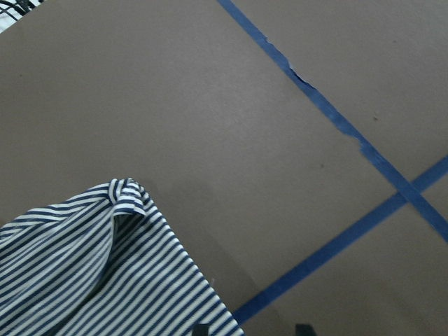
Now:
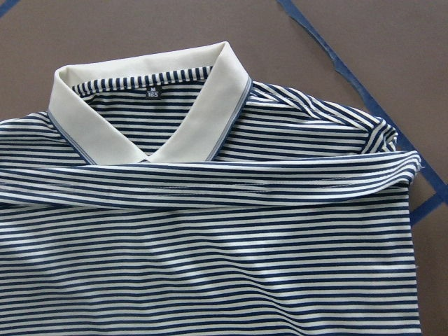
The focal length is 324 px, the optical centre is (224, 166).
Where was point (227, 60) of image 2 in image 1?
out of view
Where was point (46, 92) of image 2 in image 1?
out of view
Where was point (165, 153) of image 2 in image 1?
out of view
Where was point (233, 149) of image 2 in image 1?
out of view
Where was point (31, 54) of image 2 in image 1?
out of view
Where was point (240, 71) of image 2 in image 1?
out of view
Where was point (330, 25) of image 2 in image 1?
out of view
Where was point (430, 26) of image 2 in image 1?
out of view
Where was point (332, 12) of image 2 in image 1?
out of view
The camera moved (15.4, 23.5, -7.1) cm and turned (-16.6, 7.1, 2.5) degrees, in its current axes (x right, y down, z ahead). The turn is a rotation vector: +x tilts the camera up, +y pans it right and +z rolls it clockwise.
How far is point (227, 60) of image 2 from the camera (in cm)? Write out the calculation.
In image 1: out of view, so can't triangulate
Estimated depth: about 28.5 cm
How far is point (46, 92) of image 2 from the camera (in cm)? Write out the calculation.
In image 1: out of view, so can't triangulate
Estimated depth: about 31.4 cm
